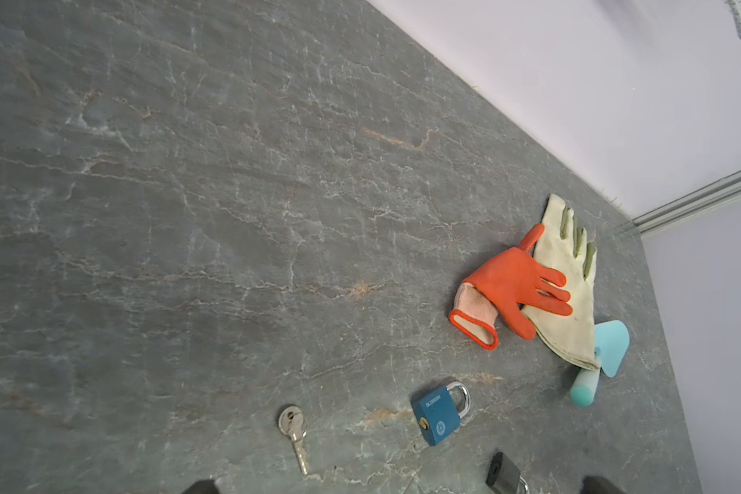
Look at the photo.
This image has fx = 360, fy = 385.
Operator: Does the blue padlock measure under 0.02 m across?
Robot: No
Operator: For the blue padlock to end up at the bare key, does it shift right or left?
Robot: Left
